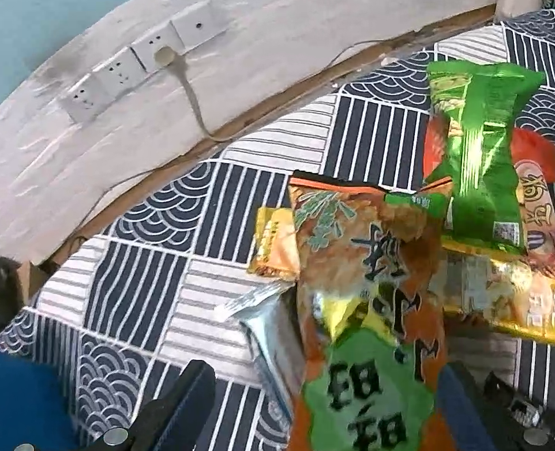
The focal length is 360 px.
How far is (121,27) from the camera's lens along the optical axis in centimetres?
52.9

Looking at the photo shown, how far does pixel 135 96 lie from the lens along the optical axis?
64.7 centimetres

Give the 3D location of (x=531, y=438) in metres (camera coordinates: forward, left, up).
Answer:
(0.055, -0.058, -0.048)

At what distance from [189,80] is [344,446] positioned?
723 millimetres

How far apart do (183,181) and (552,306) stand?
0.252m

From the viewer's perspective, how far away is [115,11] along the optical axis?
1.639ft

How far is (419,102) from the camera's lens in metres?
0.255

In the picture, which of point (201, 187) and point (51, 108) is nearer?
point (201, 187)

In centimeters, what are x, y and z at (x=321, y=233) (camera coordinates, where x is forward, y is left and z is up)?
(14.7, -1.8, -0.3)

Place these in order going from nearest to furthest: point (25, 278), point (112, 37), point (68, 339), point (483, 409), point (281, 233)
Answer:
1. point (483, 409)
2. point (281, 233)
3. point (68, 339)
4. point (112, 37)
5. point (25, 278)

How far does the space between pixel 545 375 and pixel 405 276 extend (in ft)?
0.422

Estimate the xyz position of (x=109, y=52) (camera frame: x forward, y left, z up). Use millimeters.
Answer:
(552, 319, 327)

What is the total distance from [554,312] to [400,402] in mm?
97

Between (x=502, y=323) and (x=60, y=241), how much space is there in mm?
927

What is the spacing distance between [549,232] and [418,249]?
0.103m

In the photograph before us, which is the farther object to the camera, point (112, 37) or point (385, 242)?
point (112, 37)

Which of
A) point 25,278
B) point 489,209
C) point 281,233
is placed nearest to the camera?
point 489,209

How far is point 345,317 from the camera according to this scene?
0.406ft

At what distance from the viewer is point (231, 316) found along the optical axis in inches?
7.68

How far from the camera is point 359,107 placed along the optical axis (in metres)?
0.259

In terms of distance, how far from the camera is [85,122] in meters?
0.625

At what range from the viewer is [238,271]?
231mm

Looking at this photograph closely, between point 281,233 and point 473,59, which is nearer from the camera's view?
point 281,233
